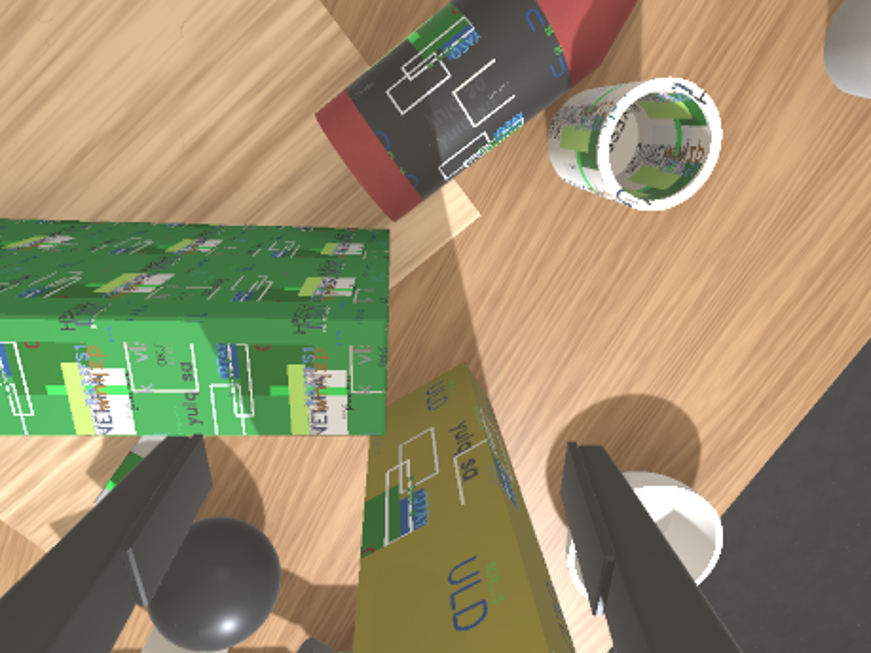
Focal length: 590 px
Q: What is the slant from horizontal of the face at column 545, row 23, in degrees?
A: 1 deg.
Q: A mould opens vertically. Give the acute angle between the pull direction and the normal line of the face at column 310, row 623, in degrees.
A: 0 deg.
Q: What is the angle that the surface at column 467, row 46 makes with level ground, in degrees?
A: 22 deg.
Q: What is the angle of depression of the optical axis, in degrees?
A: 71 deg.
